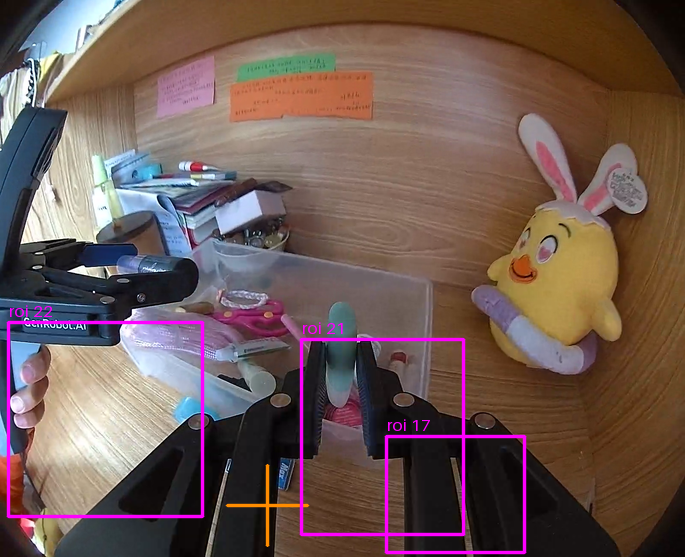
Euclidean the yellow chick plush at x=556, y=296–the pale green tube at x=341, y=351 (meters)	0.198
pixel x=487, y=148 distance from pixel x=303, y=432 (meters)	0.328
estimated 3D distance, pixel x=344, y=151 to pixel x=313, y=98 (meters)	0.083
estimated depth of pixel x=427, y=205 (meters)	0.312
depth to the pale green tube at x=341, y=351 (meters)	0.111
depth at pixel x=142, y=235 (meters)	0.250
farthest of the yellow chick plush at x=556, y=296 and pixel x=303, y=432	yellow chick plush at x=556, y=296
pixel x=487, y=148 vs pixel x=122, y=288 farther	pixel x=487, y=148
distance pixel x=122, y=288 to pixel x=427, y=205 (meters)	0.322
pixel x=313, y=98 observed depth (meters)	0.272
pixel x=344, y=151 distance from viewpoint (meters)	0.304
